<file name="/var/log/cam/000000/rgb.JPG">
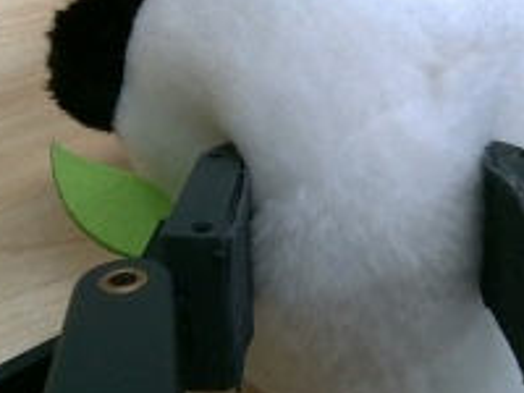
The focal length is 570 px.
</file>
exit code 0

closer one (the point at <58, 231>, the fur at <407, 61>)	fur at <407, 61>
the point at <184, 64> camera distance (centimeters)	9.8
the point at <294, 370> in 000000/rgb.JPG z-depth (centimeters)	9.9
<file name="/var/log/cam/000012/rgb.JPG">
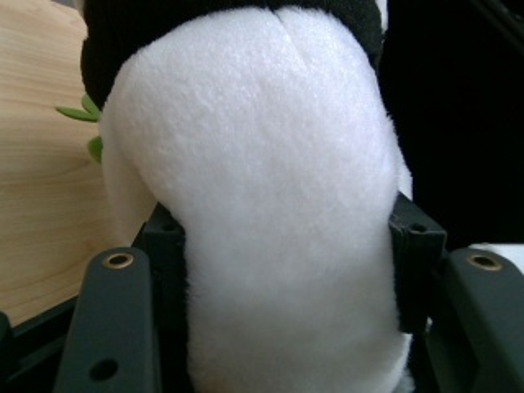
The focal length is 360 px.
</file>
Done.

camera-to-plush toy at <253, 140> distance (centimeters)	7.9
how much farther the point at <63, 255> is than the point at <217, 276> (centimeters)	11.3
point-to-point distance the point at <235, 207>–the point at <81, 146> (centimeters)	21.2
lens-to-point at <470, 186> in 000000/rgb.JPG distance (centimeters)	8.8
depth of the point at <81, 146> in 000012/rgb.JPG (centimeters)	24.6
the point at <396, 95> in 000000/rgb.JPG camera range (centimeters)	8.5
